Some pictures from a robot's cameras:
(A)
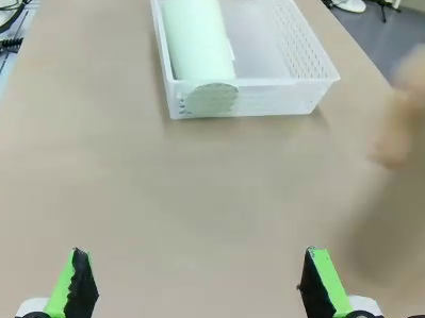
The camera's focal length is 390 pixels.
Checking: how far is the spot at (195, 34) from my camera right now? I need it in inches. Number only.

17.4

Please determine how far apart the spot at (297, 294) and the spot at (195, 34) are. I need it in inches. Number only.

12.1

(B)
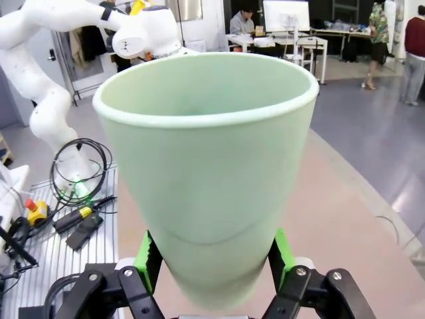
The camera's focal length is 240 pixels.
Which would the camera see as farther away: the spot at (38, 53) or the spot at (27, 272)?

spot at (38, 53)

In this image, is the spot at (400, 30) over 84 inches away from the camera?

yes

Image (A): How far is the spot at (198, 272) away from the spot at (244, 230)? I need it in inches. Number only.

2.6

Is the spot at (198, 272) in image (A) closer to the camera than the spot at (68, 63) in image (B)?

yes

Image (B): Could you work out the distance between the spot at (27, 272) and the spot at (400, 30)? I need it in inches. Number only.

284.9

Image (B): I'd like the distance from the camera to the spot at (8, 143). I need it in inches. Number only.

114.3

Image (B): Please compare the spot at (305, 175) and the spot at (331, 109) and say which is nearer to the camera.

spot at (305, 175)

